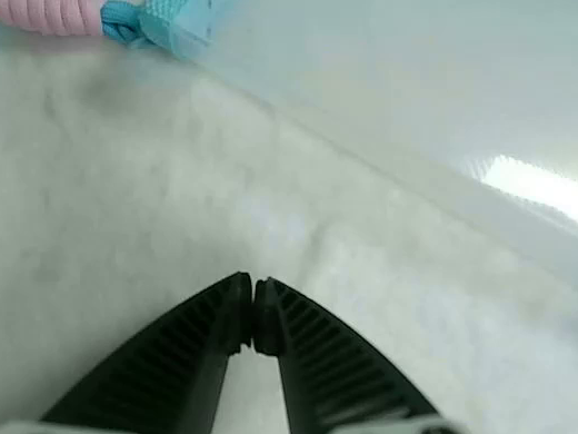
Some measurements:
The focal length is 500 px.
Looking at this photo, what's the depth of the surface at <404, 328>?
15.2 cm
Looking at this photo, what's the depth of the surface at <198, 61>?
16.6 cm
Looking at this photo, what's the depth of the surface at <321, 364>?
10.0 cm
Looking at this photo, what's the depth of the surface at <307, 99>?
16.5 cm
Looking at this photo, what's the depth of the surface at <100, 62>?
16.0 cm
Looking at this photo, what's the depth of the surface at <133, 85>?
16.0 cm
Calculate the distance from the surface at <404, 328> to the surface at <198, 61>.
10.8 cm
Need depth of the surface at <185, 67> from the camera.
16.5 cm
